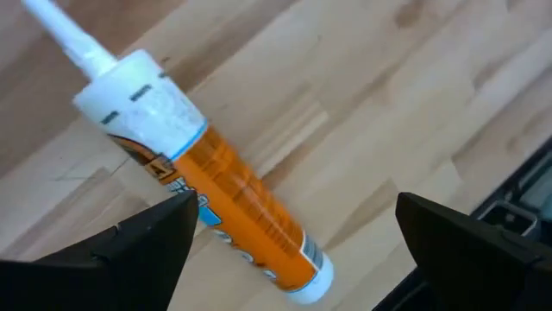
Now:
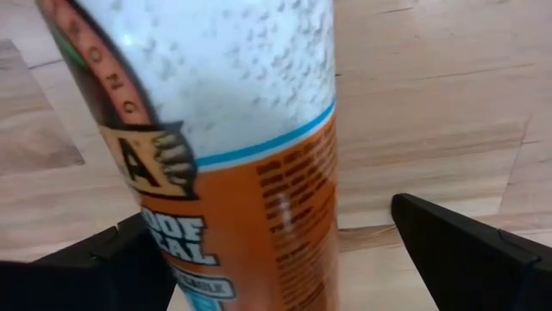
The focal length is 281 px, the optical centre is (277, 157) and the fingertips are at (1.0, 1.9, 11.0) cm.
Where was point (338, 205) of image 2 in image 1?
[247, 161]
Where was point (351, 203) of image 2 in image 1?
[258, 160]
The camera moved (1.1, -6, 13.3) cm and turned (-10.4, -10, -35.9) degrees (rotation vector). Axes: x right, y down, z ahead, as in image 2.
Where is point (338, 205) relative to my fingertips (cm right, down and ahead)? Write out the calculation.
Same point in image 1: (247, 161)
Lens distortion: small
Without the rotation = (247, 161) rotated by (10.4, 10, 35.9) degrees = (312, 109)
Shift in y = 109 - 205 = -96 px
Pixels from centre = 109 - 157 = -48 px
Depth = (focal length × move down - pixels from centre × move ahead) / shift = (281 × (-6) - (-48) × 13.3) / (-96) = (-1686 - (-638.4)) / (-96) = -1047.6 / (-96) = 10.9 cm
Right of the camera = (x - centre x) × depth / focal length = (338 - 277) × 10.9 / 281 = 2.4 cm
Down from the camera = (y - centre y) × depth / focal length = (205 - 157) × 10.9 / 281 = 1.9 cm
From the fingertips = (right, down, depth) - fingertips = (2.4, 1.9, 10.9) - (1.0, 1.9, 11.0) = (1.4, 0.0, -0.1) cm
Between the fingers? yes
